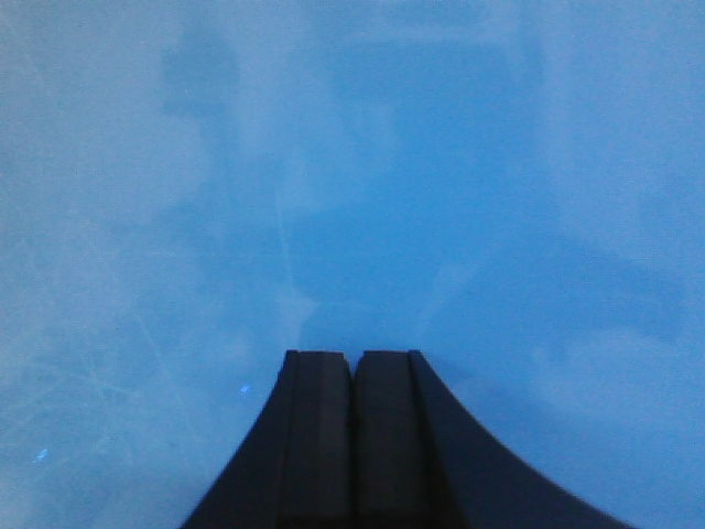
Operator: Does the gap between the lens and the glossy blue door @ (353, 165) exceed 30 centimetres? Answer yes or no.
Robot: No.
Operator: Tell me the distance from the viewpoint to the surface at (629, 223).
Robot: 11.8 centimetres.
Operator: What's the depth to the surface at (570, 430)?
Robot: 12.4 centimetres.
